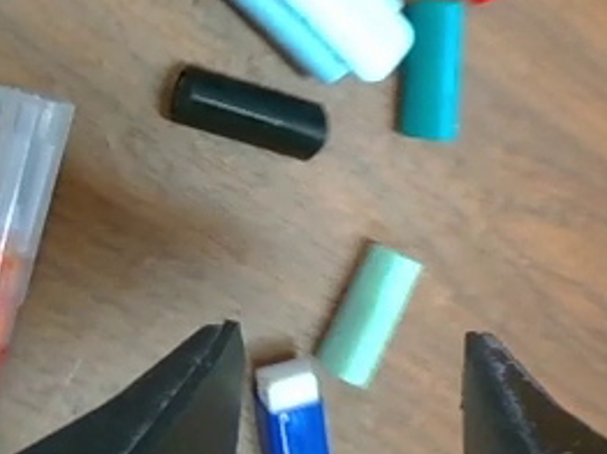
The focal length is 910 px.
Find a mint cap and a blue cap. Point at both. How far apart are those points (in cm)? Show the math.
Mint cap: at (367, 311), depth ≈ 19.9 cm
Blue cap: at (293, 441), depth ≈ 19.4 cm
Gap in the image plane ≈ 3.2 cm
Depth gap = 19.9 - 19.4 = 0.5 cm
Straight-line distance = √(gap in the image plane² + depth gap²) = √(3.2² + 0.5²) = 3.2 cm
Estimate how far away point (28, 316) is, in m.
0.177
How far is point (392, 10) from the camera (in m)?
0.179
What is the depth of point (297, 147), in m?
0.184
